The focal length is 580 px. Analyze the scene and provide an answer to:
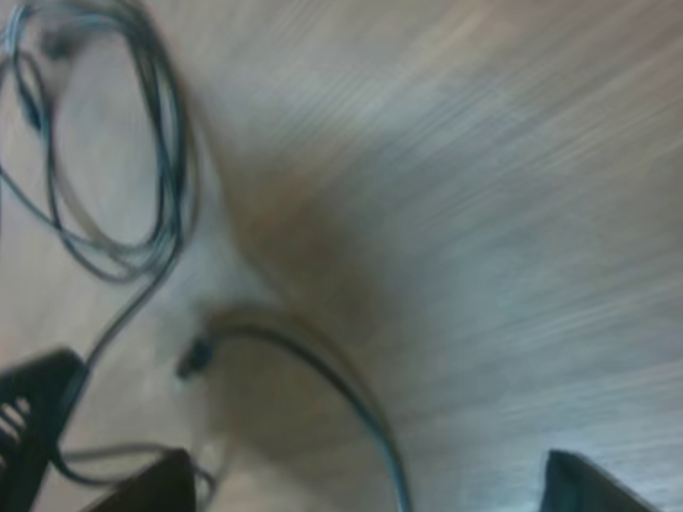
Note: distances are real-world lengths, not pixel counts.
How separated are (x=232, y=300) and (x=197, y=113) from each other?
73mm

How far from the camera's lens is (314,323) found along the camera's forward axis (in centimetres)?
20.8

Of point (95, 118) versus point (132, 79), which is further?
point (95, 118)

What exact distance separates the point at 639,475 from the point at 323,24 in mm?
152

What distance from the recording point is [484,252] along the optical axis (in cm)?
15.6

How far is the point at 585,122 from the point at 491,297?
0.05m

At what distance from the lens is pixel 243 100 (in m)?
0.20

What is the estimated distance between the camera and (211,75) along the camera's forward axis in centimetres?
20.9

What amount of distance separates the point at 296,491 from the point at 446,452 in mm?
87

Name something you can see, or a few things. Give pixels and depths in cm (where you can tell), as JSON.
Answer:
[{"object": "coil", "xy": [170, 145], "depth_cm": 23.5}, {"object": "cable", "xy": [348, 386]}]

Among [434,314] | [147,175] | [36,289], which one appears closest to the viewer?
[434,314]

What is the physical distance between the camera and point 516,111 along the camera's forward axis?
0.461 ft

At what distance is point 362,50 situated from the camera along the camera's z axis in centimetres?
16.5

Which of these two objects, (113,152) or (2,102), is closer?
(113,152)

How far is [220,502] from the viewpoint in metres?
0.29

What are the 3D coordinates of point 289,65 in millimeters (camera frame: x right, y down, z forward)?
(-16, -60, 184)

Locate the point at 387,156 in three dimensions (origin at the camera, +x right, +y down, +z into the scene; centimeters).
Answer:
(1.4, -2.9, 16.9)

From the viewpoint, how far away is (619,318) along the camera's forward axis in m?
0.14
